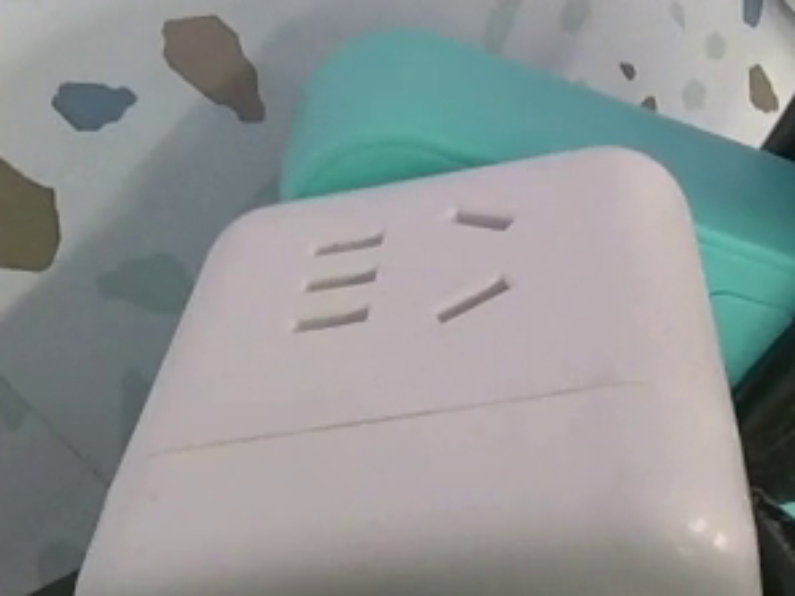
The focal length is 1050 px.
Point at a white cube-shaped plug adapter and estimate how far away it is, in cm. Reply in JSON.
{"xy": [447, 532], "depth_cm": 7.8}
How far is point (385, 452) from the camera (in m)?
0.085
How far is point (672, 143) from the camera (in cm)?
14.4
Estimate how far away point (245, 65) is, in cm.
16.5
